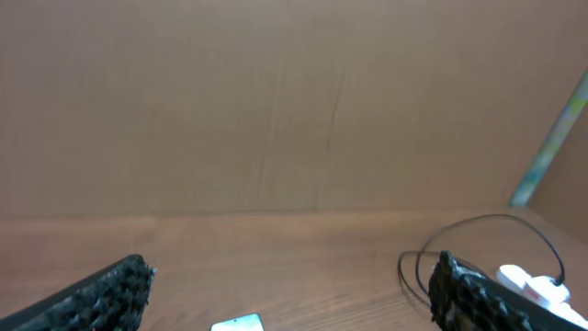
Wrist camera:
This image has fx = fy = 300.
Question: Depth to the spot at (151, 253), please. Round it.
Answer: roughly 0.55 m

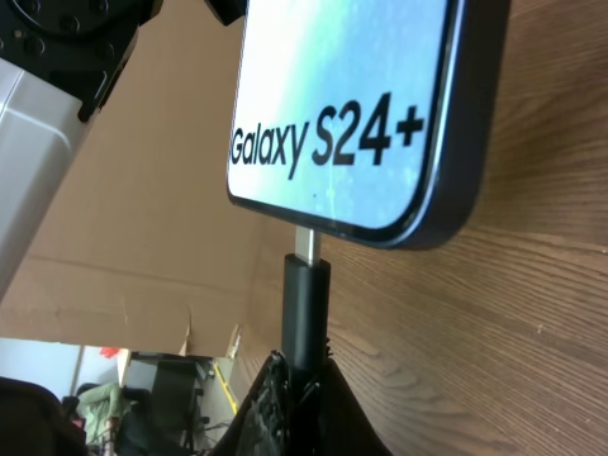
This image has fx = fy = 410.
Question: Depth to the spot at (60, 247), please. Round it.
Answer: roughly 0.74 m

